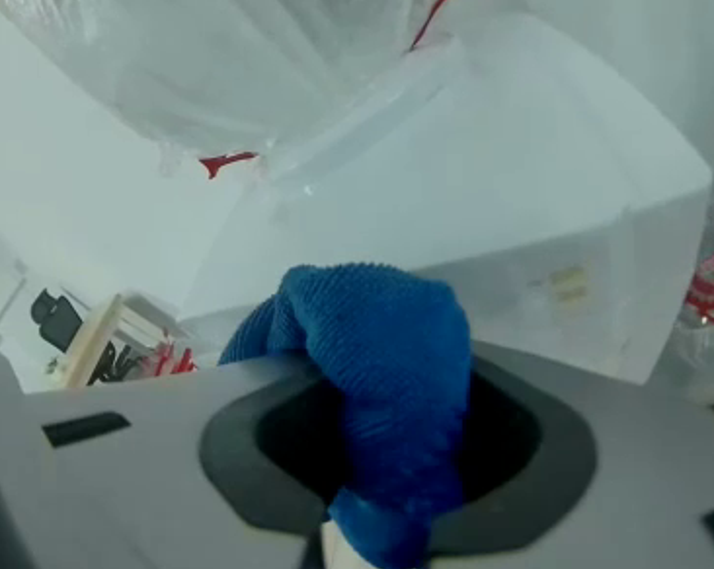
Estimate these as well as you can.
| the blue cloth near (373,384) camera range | 7.7 centimetres |
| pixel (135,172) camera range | 50.5 centimetres |
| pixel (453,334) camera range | 8.2 centimetres |
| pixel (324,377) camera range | 8.4 centimetres |
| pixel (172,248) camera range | 73.1 centimetres |
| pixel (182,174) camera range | 46.5 centimetres |
